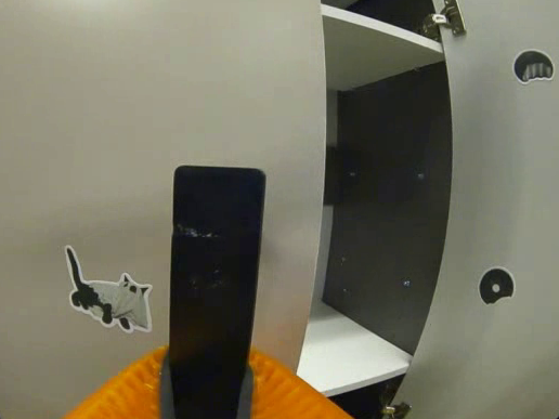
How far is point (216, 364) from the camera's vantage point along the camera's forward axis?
0.12 meters

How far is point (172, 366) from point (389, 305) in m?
0.47

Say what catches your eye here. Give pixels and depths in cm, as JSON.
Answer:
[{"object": "hinge", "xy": [445, 17], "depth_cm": 35.3}, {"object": "cat sticker", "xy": [109, 296], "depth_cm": 16.8}]

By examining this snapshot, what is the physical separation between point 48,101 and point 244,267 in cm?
15.7

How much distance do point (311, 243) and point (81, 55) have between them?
17.2 cm

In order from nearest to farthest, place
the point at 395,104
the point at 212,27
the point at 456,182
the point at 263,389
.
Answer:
the point at 263,389 < the point at 212,27 < the point at 456,182 < the point at 395,104

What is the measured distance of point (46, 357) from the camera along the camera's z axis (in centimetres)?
17.5

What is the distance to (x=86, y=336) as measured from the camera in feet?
0.56

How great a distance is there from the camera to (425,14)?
38.4cm

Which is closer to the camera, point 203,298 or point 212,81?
point 203,298

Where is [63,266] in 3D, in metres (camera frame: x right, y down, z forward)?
(-0.121, 0.041, 0.167)

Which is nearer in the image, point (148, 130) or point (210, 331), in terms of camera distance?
point (210, 331)

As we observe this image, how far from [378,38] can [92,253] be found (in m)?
0.39

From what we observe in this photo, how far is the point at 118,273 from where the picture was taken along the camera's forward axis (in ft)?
0.55

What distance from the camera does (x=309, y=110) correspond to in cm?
16.0

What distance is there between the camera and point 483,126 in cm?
34.4

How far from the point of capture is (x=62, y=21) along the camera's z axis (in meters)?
0.15

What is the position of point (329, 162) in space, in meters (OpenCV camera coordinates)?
(0.099, -0.099, 0.658)
